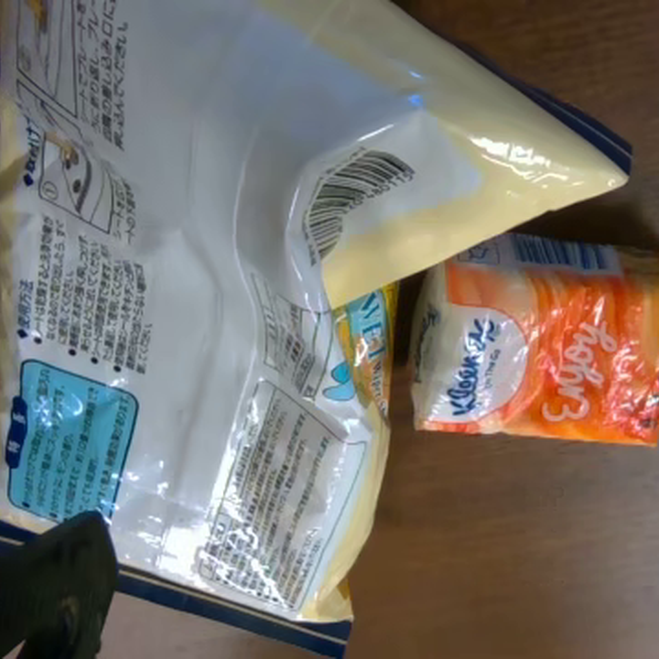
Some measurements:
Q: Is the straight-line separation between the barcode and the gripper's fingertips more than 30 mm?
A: Yes.
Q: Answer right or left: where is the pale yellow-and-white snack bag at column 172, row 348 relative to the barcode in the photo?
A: Left.
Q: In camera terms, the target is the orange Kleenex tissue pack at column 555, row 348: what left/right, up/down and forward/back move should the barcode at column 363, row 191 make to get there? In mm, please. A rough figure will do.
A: Right 47 mm, down 31 mm and forward 46 mm.
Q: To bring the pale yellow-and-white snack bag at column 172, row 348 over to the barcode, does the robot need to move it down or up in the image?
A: Up.
